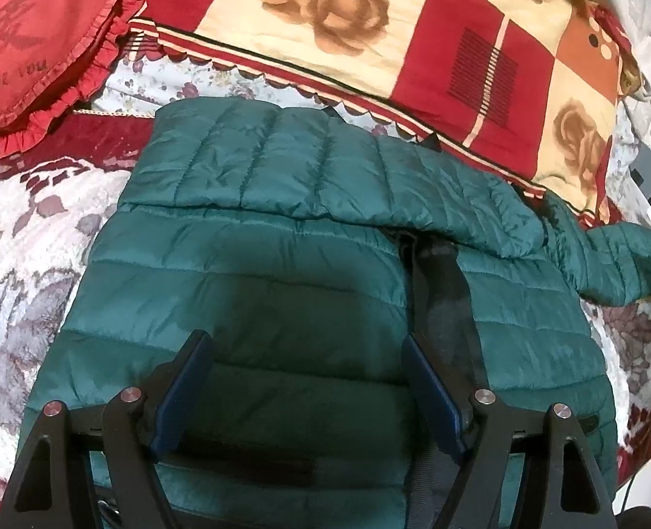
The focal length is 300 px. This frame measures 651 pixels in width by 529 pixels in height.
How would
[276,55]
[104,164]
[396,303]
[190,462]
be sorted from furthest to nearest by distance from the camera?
1. [276,55]
2. [104,164]
3. [396,303]
4. [190,462]

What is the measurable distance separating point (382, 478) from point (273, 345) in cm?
8.2

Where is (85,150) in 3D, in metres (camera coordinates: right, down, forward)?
(-0.295, -0.143, 0.260)

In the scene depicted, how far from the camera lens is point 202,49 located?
11.16 inches

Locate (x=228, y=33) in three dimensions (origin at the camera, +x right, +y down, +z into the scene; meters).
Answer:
(-0.118, -0.296, 0.280)

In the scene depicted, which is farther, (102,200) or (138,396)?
(102,200)

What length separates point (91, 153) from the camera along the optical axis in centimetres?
25.9

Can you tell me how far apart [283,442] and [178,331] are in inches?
2.86

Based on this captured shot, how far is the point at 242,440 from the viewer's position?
0.109 meters

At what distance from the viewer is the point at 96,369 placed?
0.350 ft

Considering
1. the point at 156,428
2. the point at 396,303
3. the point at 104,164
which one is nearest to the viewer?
the point at 156,428

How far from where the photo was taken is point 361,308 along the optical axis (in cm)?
16.0

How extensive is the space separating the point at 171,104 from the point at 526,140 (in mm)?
511

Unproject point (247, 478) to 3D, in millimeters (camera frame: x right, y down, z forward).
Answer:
(-31, 91, 99)

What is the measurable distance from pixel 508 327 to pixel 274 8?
0.434 metres

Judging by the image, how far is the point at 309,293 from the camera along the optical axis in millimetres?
159

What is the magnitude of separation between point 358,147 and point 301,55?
0.612 feet

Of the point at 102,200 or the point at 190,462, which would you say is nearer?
the point at 190,462

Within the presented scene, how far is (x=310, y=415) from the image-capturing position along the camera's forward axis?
120 mm

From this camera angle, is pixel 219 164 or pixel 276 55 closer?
pixel 219 164

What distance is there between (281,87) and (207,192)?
23.0 cm

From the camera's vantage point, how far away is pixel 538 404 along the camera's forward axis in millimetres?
147

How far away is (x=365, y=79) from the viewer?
12.79 inches
